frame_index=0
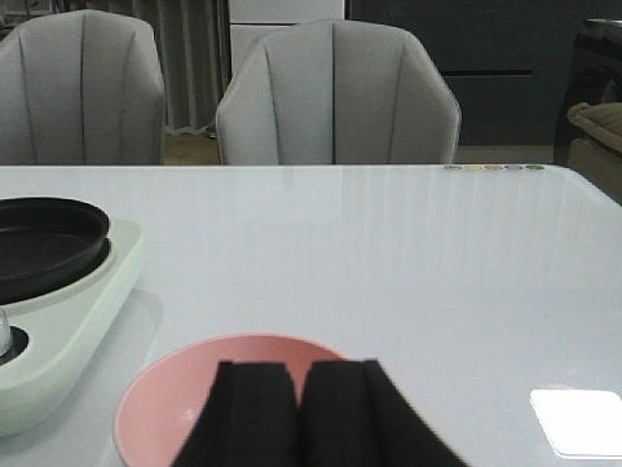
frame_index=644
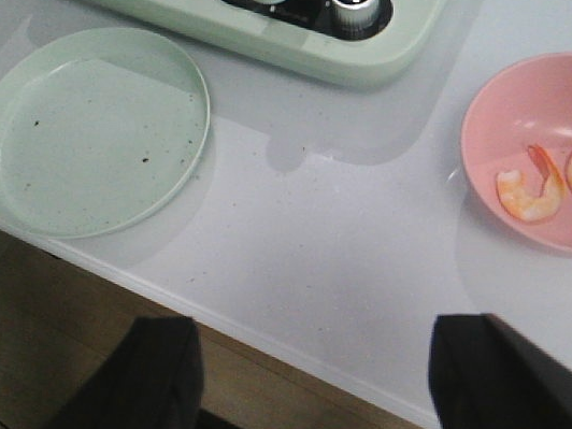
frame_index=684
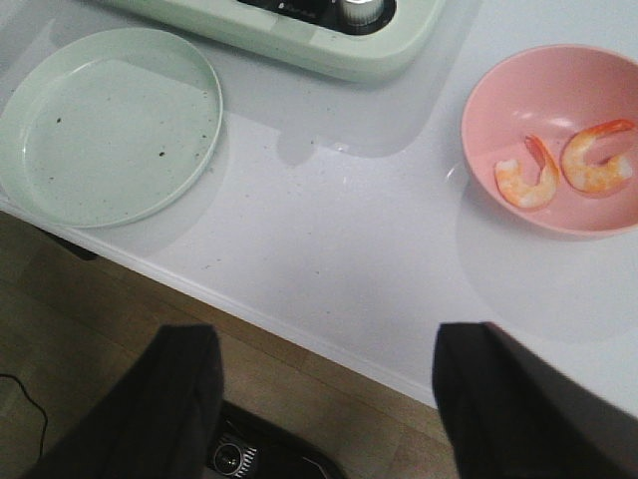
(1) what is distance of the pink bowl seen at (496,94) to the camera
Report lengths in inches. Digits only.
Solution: 13.0
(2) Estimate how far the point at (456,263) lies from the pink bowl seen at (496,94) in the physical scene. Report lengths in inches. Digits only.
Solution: 4.5
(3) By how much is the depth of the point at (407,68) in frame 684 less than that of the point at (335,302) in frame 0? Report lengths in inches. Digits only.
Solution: 5.9
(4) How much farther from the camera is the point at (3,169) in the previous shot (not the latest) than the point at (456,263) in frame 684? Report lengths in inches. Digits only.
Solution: 3.2
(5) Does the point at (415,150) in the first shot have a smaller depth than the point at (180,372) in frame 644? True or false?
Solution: False.
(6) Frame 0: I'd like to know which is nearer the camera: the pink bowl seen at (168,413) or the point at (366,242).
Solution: pink bowl seen at (168,413)
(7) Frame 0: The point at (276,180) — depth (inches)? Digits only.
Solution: 33.7
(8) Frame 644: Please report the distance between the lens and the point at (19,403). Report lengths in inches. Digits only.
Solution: 45.4
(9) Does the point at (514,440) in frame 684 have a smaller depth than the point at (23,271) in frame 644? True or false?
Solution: True.
